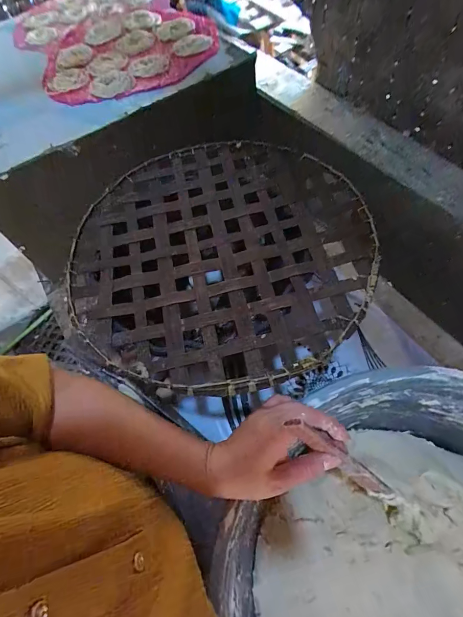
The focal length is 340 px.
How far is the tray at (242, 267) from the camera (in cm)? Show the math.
Edges: (67, 267), (379, 267)
Actual size: about 39.3 cm
Size in pixels = 379 - 67 = 312 px
Depth = focal length * actual size / size in pixels = 340 * 39.3 / 312 = 42.8 cm
